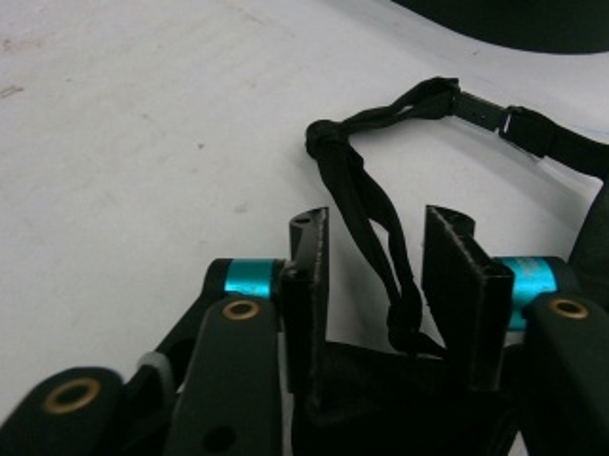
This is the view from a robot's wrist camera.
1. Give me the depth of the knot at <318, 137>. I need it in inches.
5.0in.
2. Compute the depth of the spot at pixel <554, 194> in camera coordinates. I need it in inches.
5.0in.
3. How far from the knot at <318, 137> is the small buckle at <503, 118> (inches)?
2.5in.
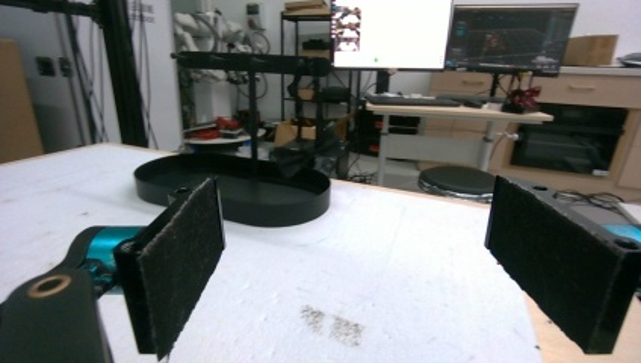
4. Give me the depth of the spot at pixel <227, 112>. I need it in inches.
126.8in.
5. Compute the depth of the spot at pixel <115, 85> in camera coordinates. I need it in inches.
53.3in.
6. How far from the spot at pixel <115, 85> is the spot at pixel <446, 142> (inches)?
67.1in.
